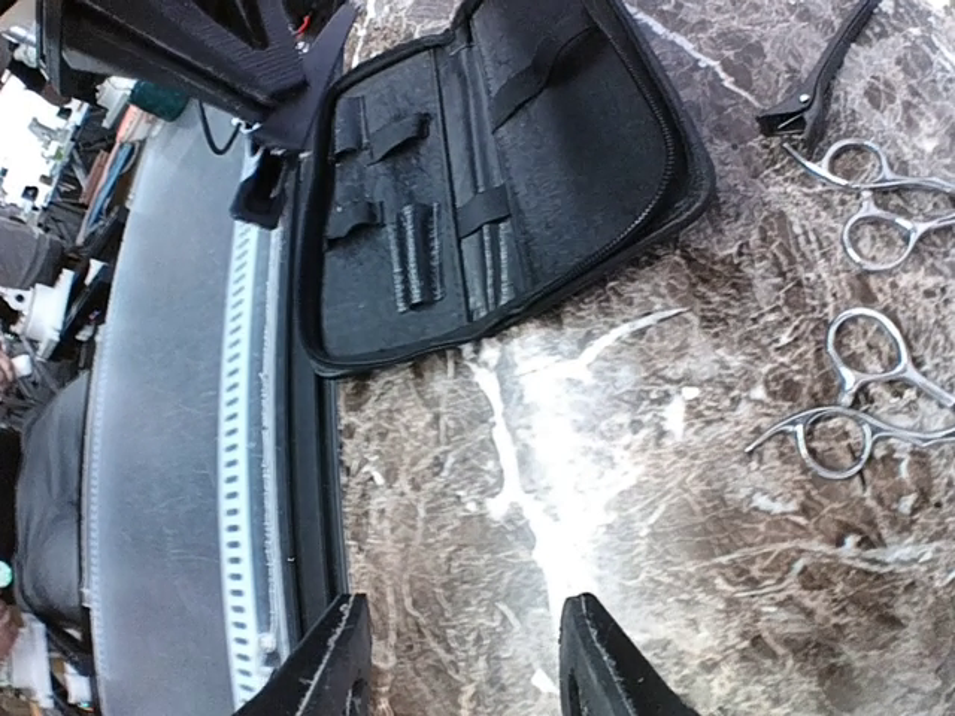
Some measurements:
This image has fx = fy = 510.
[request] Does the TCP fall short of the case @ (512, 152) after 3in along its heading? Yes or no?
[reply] yes
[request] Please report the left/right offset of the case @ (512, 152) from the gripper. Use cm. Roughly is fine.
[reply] 2cm to the right
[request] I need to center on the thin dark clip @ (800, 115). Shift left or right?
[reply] right
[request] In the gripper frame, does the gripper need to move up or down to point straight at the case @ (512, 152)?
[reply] up
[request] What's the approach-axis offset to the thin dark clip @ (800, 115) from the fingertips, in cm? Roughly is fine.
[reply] about 11cm
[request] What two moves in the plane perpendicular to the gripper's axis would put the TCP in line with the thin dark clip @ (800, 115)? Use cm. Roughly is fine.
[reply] 13cm to the right, 11cm up
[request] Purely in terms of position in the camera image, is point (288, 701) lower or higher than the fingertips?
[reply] lower
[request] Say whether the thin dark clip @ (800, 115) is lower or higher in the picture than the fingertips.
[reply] higher
